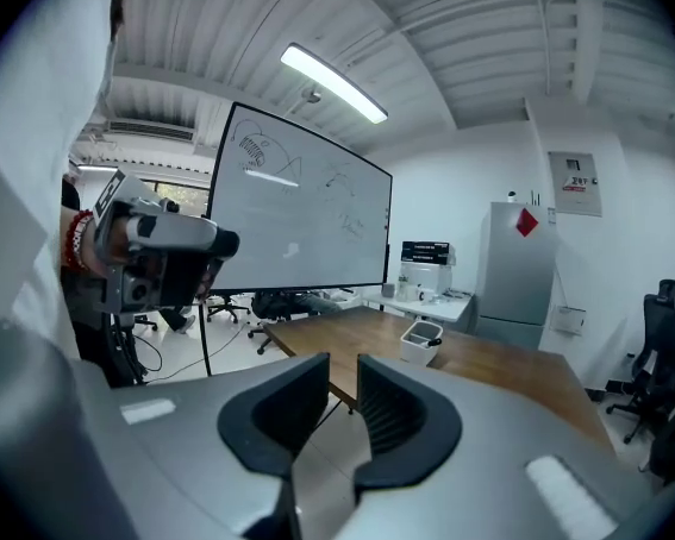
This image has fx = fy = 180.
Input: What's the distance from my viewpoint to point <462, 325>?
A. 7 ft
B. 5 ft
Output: B.
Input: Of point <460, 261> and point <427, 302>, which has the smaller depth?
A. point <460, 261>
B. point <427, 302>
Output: B.
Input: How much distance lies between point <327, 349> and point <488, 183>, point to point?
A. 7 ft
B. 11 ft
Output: A.
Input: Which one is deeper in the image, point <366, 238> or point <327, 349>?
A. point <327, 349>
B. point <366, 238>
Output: B.
